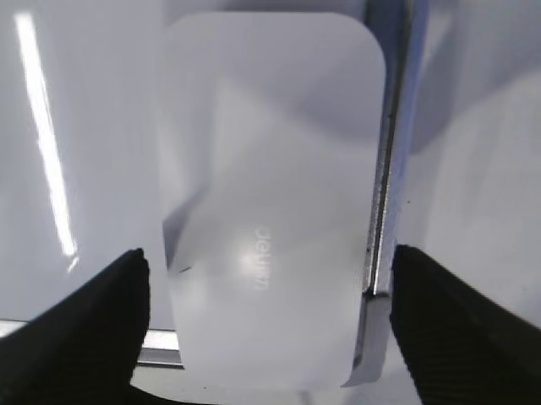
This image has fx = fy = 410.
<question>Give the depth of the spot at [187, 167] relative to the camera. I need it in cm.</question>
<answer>11.9</answer>
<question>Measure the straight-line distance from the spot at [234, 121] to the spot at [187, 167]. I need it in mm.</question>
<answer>19</answer>
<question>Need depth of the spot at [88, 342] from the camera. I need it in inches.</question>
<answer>3.3</answer>
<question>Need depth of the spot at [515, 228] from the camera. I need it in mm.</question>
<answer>165</answer>
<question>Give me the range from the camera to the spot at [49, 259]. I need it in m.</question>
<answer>0.178</answer>
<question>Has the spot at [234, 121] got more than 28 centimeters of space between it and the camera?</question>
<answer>No</answer>
